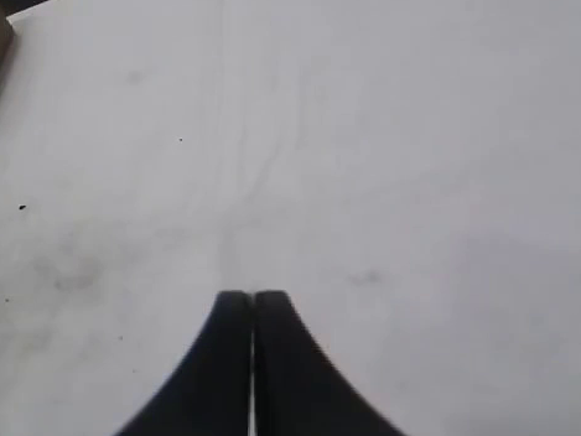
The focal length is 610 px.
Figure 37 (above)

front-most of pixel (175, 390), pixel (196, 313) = pixel (175, 390)
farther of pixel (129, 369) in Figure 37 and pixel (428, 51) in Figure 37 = pixel (428, 51) in Figure 37
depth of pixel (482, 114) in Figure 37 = 27.0 centimetres
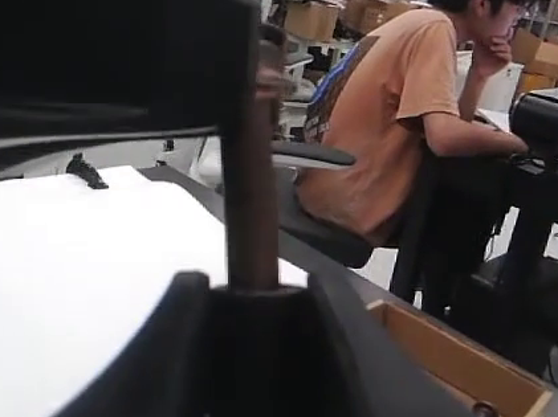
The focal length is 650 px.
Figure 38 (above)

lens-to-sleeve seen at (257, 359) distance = 10.5 centimetres
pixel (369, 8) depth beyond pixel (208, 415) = 369.1 centimetres
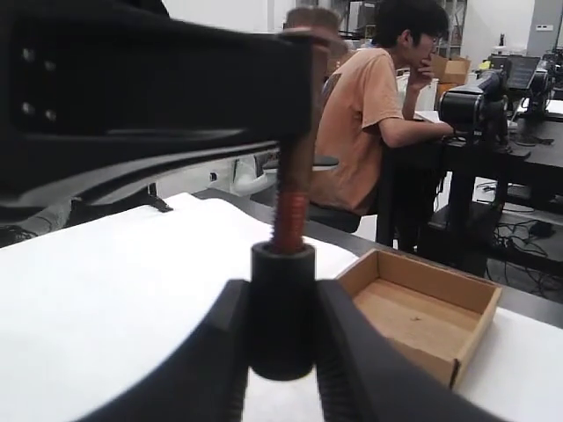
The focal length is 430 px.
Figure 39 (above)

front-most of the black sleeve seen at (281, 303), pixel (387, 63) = the black sleeve seen at (281, 303)
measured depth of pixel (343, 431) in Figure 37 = 7.4 centimetres
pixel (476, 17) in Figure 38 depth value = 159.9 centimetres
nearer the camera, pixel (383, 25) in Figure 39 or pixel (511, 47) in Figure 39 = pixel (383, 25) in Figure 39
